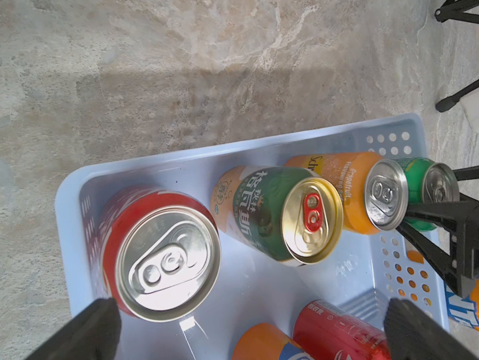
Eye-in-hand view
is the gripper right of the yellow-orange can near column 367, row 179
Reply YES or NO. NO
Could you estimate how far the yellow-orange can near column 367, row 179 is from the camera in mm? 218 millimetres
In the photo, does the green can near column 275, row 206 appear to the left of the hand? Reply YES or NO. NO
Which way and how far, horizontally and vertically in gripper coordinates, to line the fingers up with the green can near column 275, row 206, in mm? 14 millimetres right; 29 millimetres down
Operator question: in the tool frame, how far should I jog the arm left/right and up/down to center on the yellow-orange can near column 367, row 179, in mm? 86 millimetres right; 33 millimetres down
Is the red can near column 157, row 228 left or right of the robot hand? Left
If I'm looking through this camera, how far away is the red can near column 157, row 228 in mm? 145 millimetres
